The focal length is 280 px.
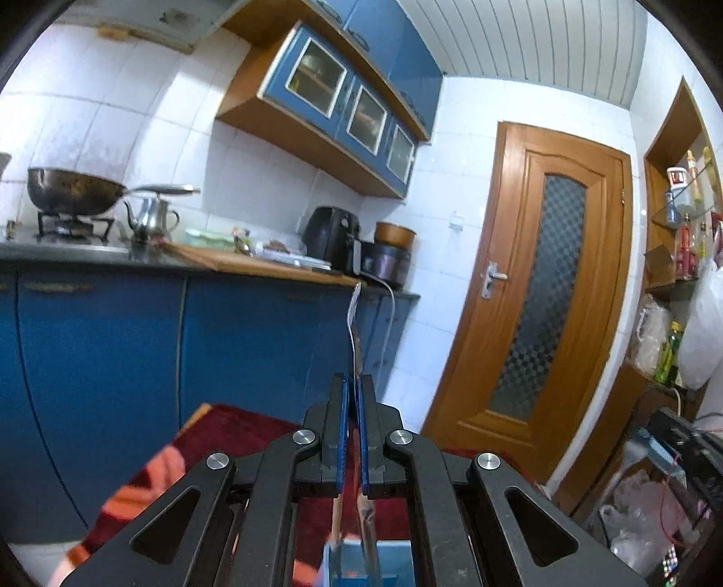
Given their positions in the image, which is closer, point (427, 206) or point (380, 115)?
point (380, 115)

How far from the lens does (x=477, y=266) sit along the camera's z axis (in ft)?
4.280

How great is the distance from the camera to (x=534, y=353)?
1.164 metres

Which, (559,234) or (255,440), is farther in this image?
(559,234)

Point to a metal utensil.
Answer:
(355, 325)

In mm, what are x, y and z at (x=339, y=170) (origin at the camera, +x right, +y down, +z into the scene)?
(-83, -703, 1298)

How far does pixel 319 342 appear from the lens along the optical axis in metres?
0.946

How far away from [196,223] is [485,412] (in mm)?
1586

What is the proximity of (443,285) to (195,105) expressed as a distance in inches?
57.54

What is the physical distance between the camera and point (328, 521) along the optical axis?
0.776 ft

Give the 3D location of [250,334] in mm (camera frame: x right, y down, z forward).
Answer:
(-271, 65, 687)

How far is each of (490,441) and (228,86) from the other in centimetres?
207.0

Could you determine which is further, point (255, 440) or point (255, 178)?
point (255, 178)

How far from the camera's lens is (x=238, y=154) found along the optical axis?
952mm

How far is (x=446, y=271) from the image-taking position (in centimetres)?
145.7

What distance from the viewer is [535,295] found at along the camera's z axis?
3.789 ft

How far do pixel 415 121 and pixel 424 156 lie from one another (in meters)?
0.271

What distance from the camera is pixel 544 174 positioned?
107.9 centimetres
